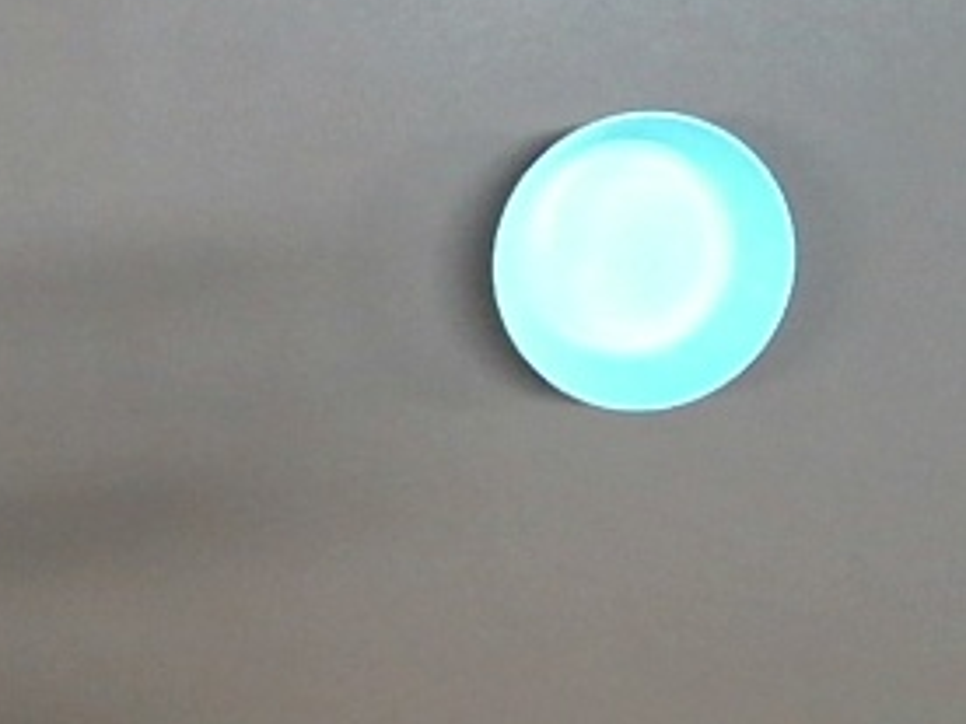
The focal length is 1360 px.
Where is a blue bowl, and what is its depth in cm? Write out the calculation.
Location: (642, 250)
Endpoints: (495, 262), (792, 262)
Size in pixels = 792 - 495 = 297 px
Actual size ~ 12.3 cm
Depth = focal length * actual size / size in pixels = 1360 * 12.3 / 297 = 56.3 cm
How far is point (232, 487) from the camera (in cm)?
61.0
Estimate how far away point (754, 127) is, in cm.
56.7
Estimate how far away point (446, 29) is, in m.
0.56
